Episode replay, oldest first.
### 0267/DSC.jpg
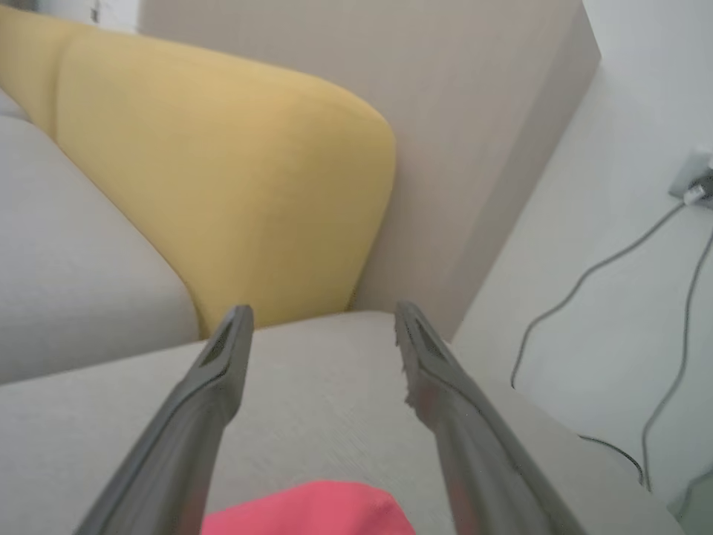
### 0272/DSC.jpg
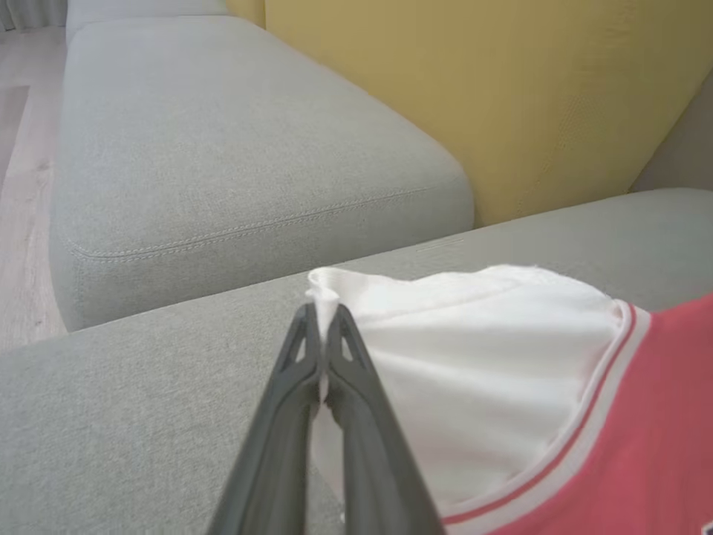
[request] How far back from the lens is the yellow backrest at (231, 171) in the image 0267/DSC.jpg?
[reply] 52.5 cm.
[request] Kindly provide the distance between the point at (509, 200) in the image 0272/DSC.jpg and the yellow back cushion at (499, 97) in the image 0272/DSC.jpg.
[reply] 14.9 cm.
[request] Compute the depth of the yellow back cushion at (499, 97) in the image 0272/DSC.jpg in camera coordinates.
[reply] 53.3 cm.
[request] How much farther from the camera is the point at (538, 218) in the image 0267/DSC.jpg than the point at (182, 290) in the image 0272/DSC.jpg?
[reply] 43.5 cm.
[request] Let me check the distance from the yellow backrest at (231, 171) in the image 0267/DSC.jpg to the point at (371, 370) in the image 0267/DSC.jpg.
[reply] 34.5 cm.
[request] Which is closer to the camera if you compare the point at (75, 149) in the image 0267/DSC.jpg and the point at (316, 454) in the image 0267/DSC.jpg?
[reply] The point at (316, 454) in the image 0267/DSC.jpg.
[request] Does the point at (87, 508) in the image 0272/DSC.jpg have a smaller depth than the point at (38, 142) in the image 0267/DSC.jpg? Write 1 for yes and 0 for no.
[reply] 1
